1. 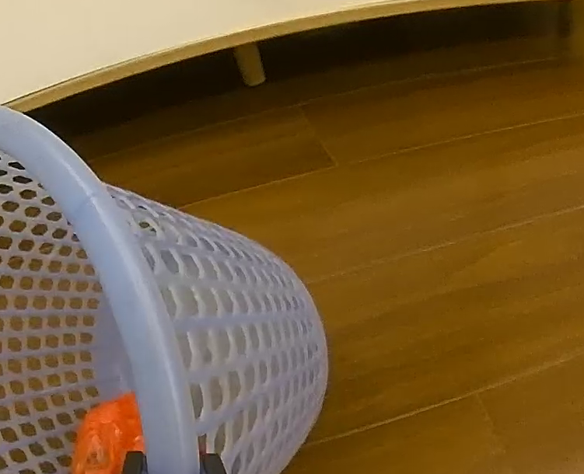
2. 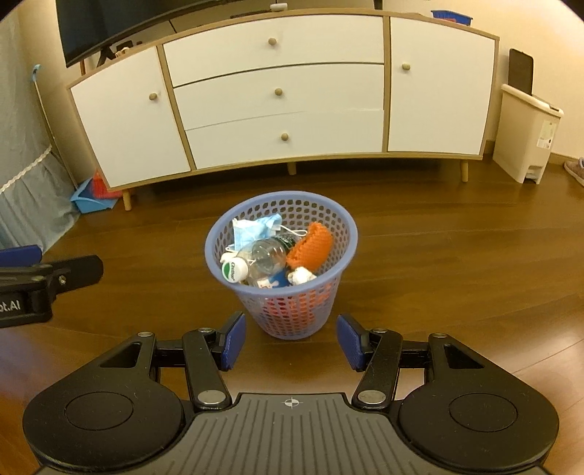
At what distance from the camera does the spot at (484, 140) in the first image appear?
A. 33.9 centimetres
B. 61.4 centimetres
B. 61.4 centimetres
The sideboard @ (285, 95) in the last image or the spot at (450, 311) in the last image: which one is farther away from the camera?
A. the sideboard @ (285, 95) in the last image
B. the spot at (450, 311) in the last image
A. the sideboard @ (285, 95) in the last image
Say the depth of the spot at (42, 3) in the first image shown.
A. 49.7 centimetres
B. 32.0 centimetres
A. 49.7 centimetres
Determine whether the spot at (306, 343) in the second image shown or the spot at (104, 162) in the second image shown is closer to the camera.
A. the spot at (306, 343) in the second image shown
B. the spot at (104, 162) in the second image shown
A. the spot at (306, 343) in the second image shown
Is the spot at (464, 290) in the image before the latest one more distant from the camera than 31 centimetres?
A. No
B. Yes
B. Yes
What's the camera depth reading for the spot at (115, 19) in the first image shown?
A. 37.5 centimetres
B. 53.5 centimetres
B. 53.5 centimetres
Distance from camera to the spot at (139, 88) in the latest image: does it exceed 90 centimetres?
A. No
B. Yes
A. No
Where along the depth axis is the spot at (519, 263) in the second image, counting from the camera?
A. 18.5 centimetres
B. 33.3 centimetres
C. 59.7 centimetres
C. 59.7 centimetres
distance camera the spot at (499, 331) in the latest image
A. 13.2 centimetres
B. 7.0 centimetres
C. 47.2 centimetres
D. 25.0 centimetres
C. 47.2 centimetres
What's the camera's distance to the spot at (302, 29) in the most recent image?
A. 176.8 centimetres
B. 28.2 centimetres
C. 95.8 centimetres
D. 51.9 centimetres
D. 51.9 centimetres
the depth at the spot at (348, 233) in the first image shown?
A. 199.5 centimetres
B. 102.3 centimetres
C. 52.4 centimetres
C. 52.4 centimetres
